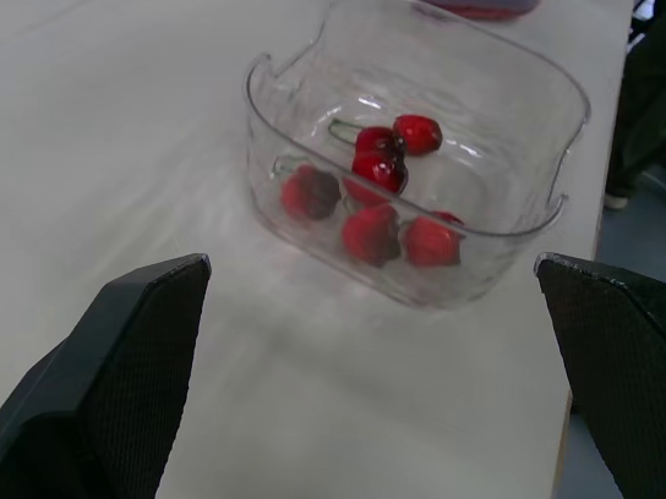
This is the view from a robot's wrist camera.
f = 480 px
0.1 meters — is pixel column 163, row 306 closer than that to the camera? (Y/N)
Y
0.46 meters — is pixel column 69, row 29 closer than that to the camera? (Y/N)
Y
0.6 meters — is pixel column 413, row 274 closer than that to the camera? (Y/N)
Y
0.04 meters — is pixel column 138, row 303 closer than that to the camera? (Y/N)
N
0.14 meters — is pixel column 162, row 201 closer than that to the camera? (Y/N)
N
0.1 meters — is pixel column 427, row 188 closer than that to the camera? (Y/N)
N
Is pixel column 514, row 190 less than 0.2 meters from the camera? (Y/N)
N
